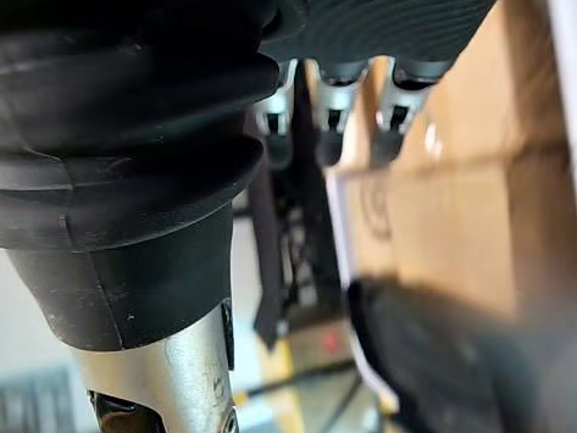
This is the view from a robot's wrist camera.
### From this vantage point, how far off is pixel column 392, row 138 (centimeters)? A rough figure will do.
18

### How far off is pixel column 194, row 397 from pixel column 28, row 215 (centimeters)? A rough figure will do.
6

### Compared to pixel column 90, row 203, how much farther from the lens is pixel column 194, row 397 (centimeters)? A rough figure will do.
3

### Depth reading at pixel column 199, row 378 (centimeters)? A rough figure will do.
9

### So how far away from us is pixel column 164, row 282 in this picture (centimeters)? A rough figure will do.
7

